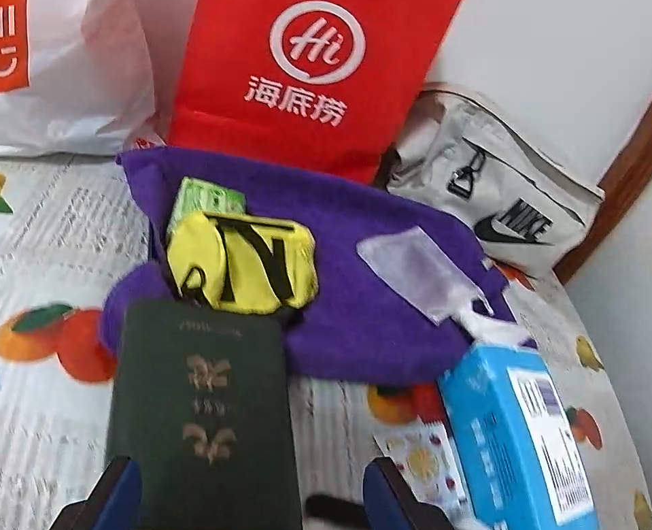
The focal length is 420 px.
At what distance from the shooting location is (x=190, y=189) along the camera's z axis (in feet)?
1.04

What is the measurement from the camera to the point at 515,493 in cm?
21.8

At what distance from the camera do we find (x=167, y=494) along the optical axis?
0.12 metres

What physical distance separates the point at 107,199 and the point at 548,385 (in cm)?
39.1

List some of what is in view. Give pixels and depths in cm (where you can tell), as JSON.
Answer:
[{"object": "red paper bag", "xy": [306, 41], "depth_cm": 35.3}, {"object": "purple cloth", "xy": [367, 265], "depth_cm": 38.6}, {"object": "blue box", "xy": [520, 449], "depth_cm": 22.9}, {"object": "white MINISO bag", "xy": [21, 34], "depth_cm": 21.6}, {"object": "dark green book", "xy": [205, 421], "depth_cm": 15.1}, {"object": "clear plastic bag", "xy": [415, 268]}]

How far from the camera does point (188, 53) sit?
346mm

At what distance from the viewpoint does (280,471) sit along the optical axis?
0.15 meters

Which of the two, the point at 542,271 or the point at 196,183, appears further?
the point at 542,271

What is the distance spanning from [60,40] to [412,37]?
304mm

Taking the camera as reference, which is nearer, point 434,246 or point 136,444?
point 136,444

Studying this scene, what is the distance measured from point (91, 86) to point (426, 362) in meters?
0.34

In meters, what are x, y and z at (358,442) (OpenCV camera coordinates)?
(0.023, 0.111, 0.248)

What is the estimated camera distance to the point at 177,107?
1.260ft

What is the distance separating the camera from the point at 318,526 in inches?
7.40

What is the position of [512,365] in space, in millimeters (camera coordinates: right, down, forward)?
(139, 66, 280)

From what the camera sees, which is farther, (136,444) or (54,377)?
(54,377)

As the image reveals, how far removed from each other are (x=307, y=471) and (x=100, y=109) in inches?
13.14

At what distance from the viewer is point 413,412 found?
286 mm
